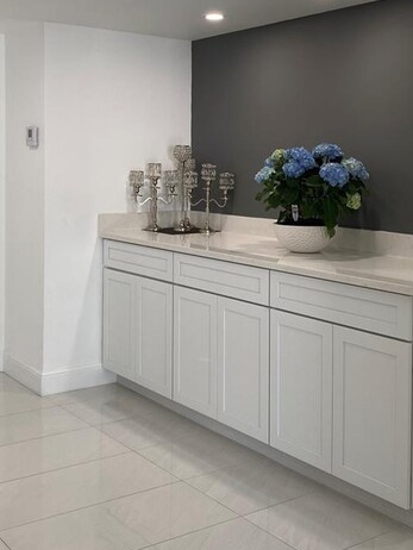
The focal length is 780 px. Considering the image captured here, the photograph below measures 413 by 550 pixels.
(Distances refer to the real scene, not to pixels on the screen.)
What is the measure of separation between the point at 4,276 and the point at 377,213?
2.44m

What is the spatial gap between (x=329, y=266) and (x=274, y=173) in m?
0.67

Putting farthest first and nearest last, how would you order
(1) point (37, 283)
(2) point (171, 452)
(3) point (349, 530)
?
(1) point (37, 283) > (2) point (171, 452) > (3) point (349, 530)

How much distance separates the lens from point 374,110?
11.9 ft

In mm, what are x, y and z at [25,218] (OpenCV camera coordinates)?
(-1062, -334, 4588)

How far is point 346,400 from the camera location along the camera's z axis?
9.87 feet

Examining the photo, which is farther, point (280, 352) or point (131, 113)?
point (131, 113)

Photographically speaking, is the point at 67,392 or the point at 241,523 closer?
the point at 241,523

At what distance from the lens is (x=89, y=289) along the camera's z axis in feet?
15.1

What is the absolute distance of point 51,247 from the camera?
14.5 ft

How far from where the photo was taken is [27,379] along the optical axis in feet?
15.2

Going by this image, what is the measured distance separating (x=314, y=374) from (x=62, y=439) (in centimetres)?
135

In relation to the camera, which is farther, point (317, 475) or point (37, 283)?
point (37, 283)

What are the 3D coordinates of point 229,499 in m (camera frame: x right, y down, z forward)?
(0.09, 0.87, 3.18)

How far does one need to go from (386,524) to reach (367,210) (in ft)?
4.65

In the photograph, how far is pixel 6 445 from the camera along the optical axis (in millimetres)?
3737

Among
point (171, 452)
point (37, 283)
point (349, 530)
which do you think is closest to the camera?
point (349, 530)

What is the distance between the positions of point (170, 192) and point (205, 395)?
4.89 ft

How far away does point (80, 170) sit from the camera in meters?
4.47

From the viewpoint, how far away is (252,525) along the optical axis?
2.96 meters

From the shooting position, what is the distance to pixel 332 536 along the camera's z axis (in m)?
2.89

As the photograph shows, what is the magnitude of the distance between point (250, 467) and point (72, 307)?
157 centimetres

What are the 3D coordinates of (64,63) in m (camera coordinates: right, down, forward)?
(-0.80, -1.19, 4.33)
